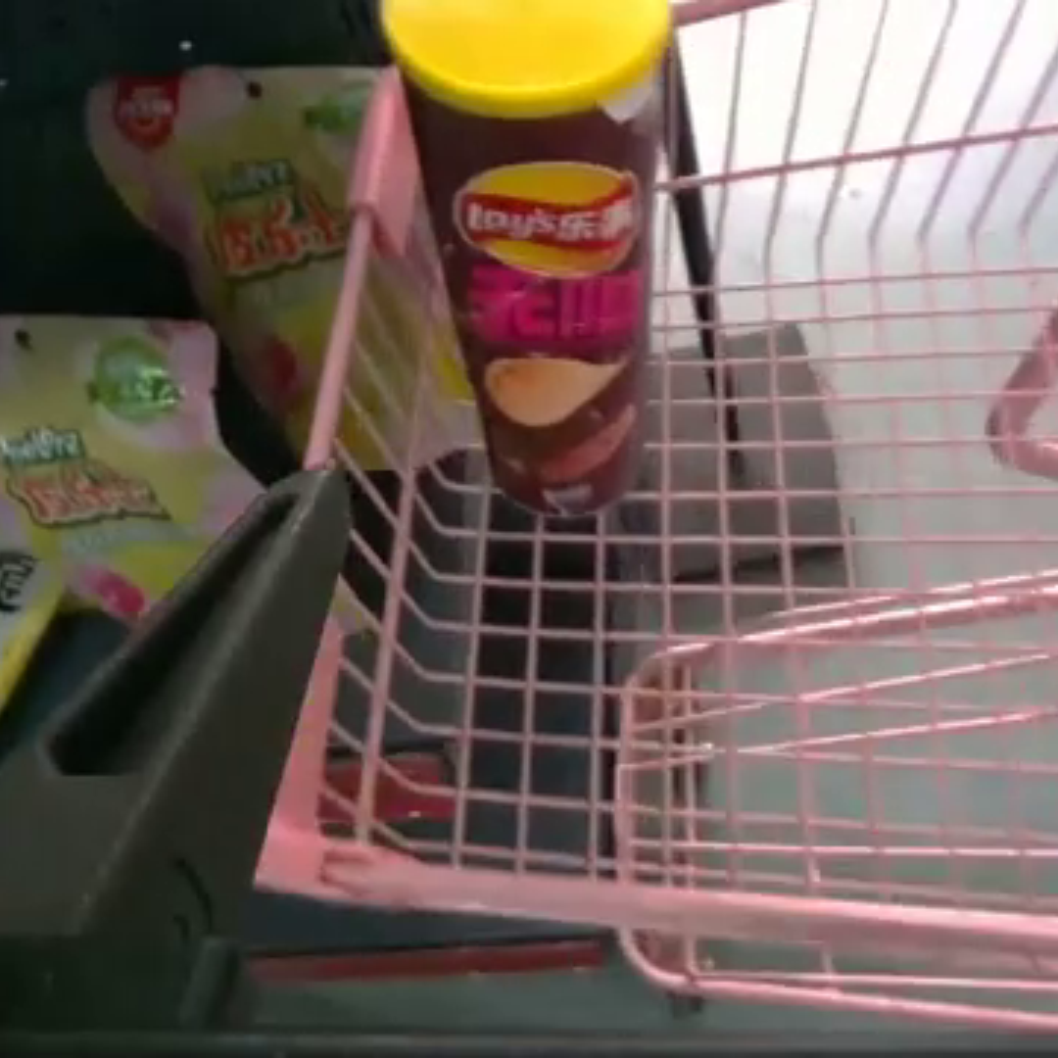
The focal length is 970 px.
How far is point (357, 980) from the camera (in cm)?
85.5
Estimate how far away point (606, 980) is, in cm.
85.9
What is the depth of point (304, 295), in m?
0.481
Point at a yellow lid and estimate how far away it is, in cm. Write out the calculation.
Pixel: (509, 57)
Edge pixels: (398, 58), (656, 58)
Apparent size = 656 - 398 = 258 px
Actual size ≈ 6.3 cm
Depth = focal length × actual size / apparent size = 970 × 6.3 / 258 = 23.7 cm
